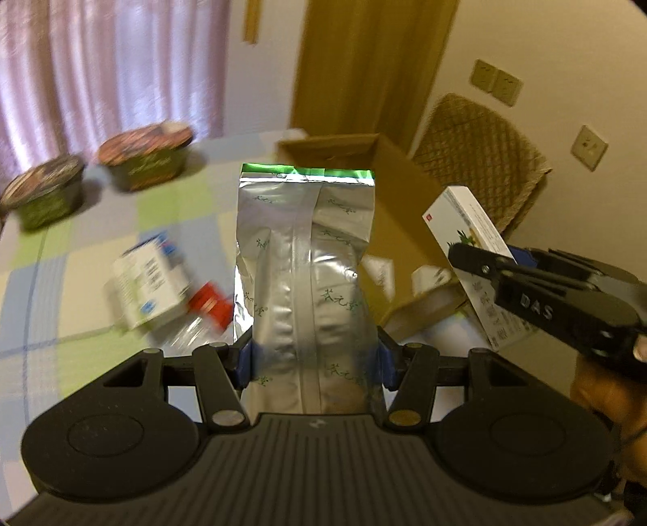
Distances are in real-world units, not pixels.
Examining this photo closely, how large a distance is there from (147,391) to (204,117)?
162.4cm

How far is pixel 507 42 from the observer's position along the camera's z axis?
584 millimetres

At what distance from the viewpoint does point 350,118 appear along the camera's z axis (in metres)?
0.847

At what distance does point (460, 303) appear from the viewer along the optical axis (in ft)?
1.421

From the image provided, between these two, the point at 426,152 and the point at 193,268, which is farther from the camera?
the point at 426,152

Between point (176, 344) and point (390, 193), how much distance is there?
0.461 metres

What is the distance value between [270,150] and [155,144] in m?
0.283

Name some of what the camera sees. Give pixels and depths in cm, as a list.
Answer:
- white carton (484, 295): 20.6 cm
- open cardboard box (397, 210): 57.6 cm
- small red packet (209, 303): 39.0 cm
- silver foil pouch (305, 275): 14.0 cm
- wicker chair (480, 157): 76.6 cm
- desk (81, 291): 36.7 cm

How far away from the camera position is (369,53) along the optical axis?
2.292ft

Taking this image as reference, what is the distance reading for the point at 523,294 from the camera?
14.5cm

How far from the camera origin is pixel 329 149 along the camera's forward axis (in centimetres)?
52.7

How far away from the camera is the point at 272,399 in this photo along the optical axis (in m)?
0.112

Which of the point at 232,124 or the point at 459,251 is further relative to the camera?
the point at 232,124

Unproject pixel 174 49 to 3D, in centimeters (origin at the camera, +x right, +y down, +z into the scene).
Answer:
(-67.9, -97.7, 101.7)

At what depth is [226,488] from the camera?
1.59 inches

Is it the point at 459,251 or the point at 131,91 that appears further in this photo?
the point at 131,91

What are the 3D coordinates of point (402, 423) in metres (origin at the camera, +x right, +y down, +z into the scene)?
(0.018, 0.036, 0.060)

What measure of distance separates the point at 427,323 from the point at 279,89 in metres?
0.743
